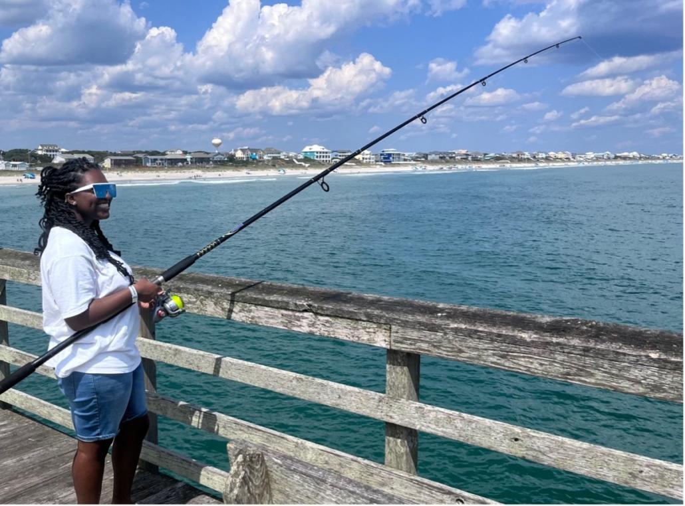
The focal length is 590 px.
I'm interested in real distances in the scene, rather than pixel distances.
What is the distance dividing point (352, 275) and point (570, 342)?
17268mm

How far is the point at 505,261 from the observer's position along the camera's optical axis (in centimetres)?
2234

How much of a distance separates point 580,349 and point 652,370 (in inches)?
8.5

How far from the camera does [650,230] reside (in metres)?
31.2

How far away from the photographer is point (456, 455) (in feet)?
24.6

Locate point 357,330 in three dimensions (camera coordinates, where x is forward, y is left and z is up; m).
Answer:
(2.51, -0.06, -0.33)

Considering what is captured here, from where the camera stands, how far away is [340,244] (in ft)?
89.2

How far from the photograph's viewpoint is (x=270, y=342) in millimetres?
11695

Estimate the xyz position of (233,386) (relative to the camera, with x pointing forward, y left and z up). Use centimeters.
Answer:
(953, 176, -215)

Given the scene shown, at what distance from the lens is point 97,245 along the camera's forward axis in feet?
7.91

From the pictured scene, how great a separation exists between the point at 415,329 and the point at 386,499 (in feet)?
3.26

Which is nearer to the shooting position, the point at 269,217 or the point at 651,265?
the point at 651,265

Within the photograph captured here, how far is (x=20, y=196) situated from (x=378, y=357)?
6830 cm

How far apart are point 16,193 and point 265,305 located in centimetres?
7997

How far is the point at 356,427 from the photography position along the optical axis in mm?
8250

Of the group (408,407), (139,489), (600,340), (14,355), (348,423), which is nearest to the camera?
(600,340)

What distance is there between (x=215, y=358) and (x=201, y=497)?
2.50ft

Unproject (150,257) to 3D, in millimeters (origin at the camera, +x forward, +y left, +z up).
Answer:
(22781, 7374, -192)

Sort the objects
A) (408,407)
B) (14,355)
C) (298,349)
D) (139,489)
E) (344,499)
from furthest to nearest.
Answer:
(298,349) > (14,355) > (139,489) > (408,407) > (344,499)

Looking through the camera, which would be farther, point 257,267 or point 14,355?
point 257,267

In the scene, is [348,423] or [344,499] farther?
[348,423]

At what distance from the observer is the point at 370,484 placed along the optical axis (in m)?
2.53

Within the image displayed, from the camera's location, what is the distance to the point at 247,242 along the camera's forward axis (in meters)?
28.3
